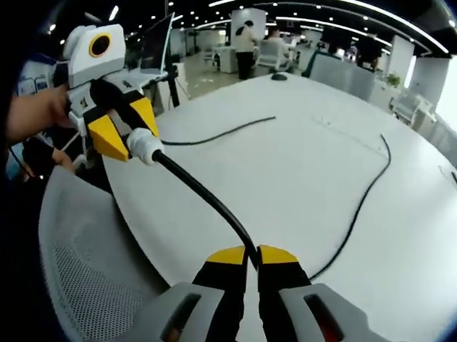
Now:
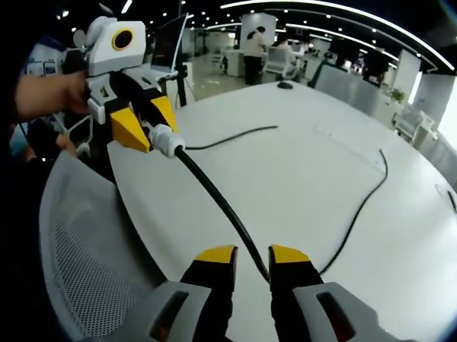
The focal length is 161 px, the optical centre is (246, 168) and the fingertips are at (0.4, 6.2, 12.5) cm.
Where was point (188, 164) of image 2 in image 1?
[171, 167]
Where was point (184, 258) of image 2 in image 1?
[185, 263]
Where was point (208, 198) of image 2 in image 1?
[199, 200]
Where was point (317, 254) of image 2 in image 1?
[321, 248]
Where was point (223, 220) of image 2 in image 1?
[220, 220]
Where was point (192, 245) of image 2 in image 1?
[194, 249]
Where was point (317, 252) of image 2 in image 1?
[322, 245]
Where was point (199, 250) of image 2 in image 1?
[209, 252]
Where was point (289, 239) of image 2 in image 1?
[291, 234]
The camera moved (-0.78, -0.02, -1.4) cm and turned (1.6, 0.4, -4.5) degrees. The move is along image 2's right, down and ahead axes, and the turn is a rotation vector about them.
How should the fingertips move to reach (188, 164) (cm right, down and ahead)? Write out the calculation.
Same point in image 1: (171, 167)
Lens distortion: too large to triangulate
Estimated depth ~ 10.8 cm
Right of the camera = (x - centre x) * depth / focal length = (188 - 246) * 10.8 / 161 = -3.9 cm
Down from the camera = (y - centre y) * depth / focal length = (164 - 168) * 10.8 / 161 = -0.3 cm
Offset = (right, down, depth) - fingertips = (-3.9, -0.3, 10.8) - (0.4, 6.2, 12.5) = (-4.3, -6.5, -1.7) cm
Between the fingers? no
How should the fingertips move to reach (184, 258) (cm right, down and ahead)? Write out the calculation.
Same point in image 1: (185, 263)
Lens distortion: too large to triangulate
Estimated depth ~ 20.9 cm
Right of the camera ~ -9.6 cm
Down from the camera ~ 14.1 cm
Offset = (right, down, depth) - fingertips = (-9.6, 14.1, 20.9) - (0.4, 6.2, 12.5) = (-10.0, 7.9, 8.4) cm
Between the fingers? no
